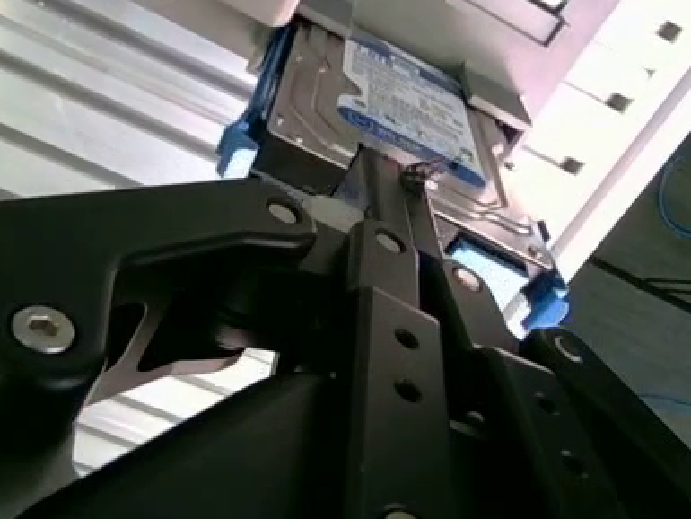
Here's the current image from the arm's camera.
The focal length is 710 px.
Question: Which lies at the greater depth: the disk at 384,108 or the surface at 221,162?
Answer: disk at 384,108

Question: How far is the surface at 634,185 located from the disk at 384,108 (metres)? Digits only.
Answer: 0.186

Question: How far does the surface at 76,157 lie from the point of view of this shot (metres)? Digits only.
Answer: 0.379

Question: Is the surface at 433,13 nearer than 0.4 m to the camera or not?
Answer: yes

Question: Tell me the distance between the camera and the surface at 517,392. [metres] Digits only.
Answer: 0.094

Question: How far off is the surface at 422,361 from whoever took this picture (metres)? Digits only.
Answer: 0.091

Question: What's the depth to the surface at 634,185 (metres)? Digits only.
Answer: 0.381

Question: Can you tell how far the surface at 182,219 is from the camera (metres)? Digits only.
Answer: 0.099

